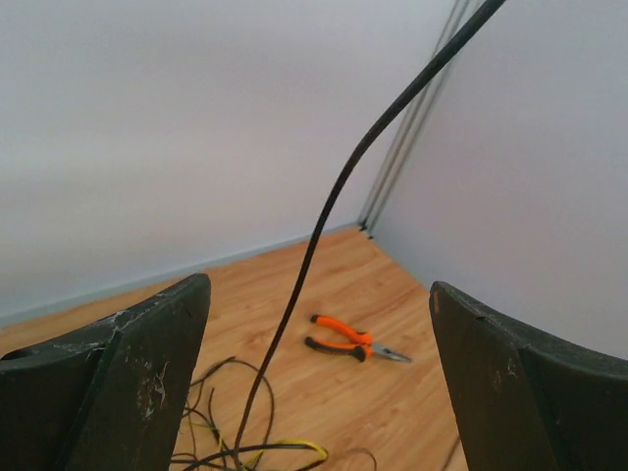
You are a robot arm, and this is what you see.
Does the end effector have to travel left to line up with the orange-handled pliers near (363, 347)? No.
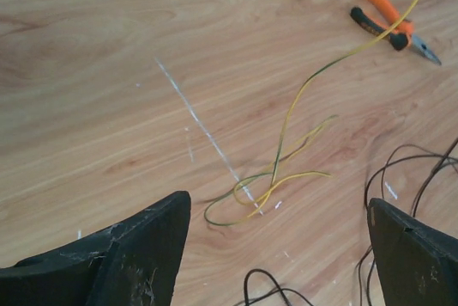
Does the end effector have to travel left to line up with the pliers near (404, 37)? No.
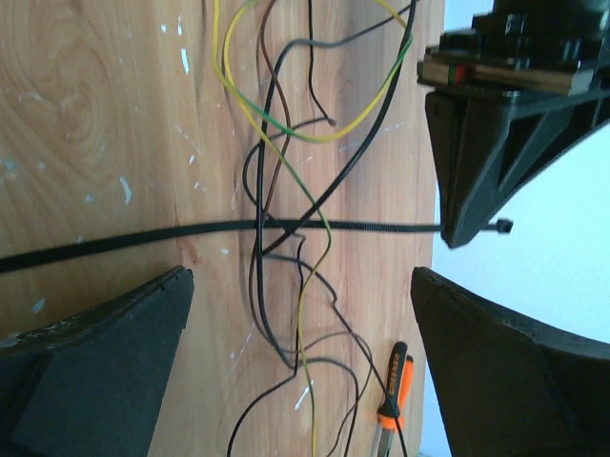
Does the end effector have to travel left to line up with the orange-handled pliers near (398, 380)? No.
